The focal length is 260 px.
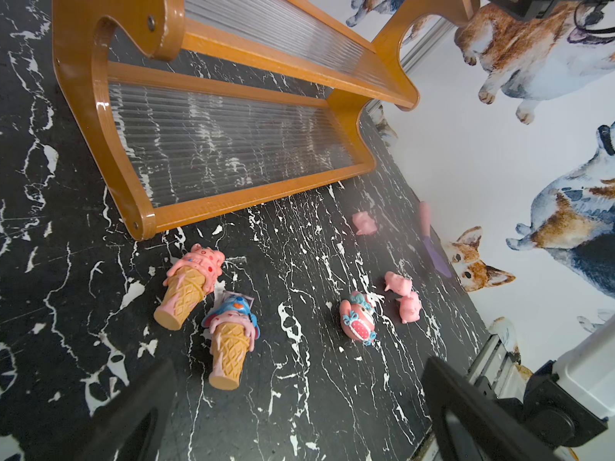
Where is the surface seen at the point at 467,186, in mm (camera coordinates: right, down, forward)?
(431, -111, 704)

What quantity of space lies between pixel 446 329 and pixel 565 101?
0.537 meters

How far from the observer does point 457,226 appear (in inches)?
28.54

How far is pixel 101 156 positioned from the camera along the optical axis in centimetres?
21.7

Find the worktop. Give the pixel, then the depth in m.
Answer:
[19, 200], 0.183 m

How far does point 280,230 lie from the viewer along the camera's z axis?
13.54 inches

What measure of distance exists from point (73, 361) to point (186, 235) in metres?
0.123

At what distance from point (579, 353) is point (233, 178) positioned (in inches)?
19.36

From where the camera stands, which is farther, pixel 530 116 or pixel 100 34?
pixel 530 116

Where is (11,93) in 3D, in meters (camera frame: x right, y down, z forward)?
(-0.253, -0.110, 0.209)

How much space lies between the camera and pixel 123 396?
0.075 m

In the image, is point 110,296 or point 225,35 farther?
point 110,296

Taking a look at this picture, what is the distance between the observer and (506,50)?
639mm

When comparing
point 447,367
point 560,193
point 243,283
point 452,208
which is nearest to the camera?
point 447,367

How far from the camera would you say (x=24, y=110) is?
21.0 cm

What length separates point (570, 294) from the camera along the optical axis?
0.581 m

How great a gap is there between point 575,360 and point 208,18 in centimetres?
52.7

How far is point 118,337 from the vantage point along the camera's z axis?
0.188 meters
